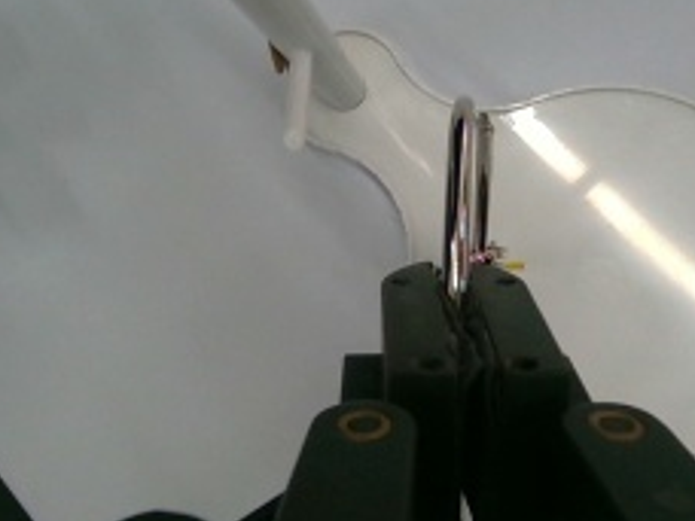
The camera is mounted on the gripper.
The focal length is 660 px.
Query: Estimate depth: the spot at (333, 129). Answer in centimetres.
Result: 31 centimetres.
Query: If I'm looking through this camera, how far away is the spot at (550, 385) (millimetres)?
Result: 75 millimetres.
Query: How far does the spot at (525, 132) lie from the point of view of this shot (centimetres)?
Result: 29 centimetres.
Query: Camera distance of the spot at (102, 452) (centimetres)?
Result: 35 centimetres.
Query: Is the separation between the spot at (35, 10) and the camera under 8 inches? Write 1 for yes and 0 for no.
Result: 0
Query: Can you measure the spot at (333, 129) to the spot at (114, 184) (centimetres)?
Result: 12 centimetres.
